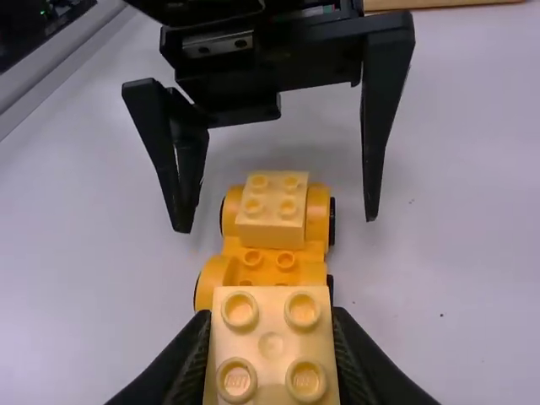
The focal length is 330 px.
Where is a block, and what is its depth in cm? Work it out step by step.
Pixel: (271, 356)
Opposite edges: (210, 345), (332, 345)
Apparent size = 332 - 210 = 122 px
True size ≈ 3.1 cm
Distance = focal length × true size / apparent size = 330 × 3.1 / 122 = 8.4 cm
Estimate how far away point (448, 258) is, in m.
0.175
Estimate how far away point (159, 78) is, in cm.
35.3
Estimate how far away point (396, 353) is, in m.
0.147
